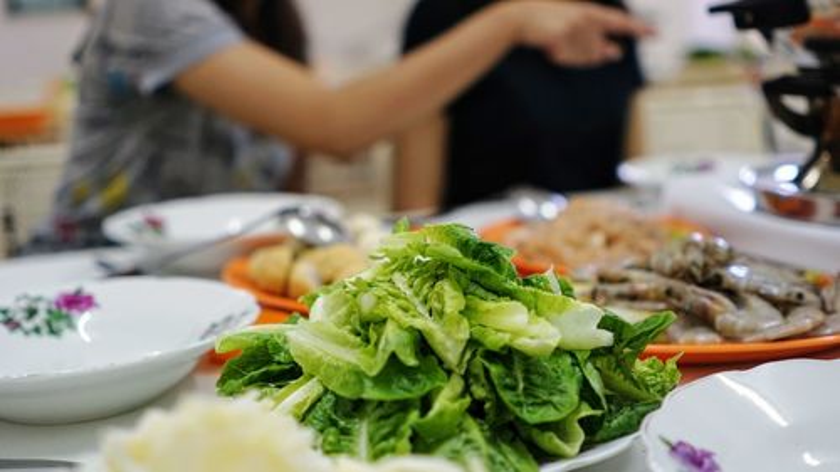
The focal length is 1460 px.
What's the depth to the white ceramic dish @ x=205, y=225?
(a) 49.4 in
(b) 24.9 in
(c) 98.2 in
(a) 49.4 in
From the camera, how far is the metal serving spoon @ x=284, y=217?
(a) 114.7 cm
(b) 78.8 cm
(a) 114.7 cm
